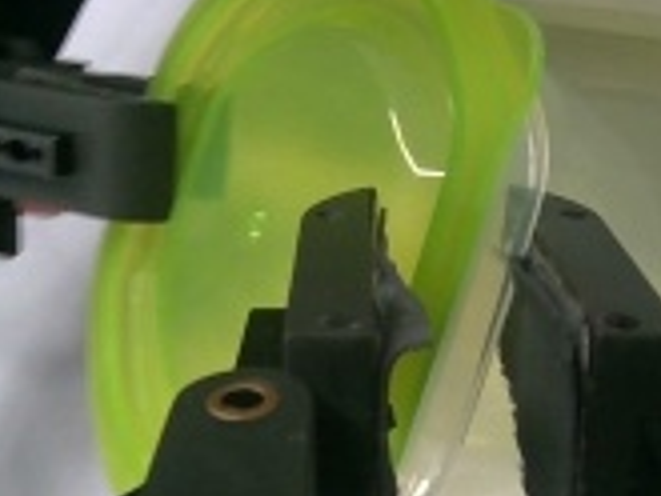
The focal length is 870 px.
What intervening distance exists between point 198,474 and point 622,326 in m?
0.037

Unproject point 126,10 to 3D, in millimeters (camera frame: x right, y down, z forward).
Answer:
(-96, -113, 412)

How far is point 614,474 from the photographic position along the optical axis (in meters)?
0.073

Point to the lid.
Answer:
[326,114]

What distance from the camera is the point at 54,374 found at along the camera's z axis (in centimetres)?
33.1

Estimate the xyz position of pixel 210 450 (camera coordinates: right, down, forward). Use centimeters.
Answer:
(-0.8, 1.4, 6.2)

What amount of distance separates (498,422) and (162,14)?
0.881 feet

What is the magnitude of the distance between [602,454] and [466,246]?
27 millimetres

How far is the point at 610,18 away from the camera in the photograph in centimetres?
17.4

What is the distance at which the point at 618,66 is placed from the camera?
17.3 cm

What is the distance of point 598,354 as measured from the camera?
0.070 m

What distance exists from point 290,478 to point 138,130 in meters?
0.127

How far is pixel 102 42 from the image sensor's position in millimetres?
422

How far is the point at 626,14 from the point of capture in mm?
168

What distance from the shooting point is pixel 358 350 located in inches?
2.77
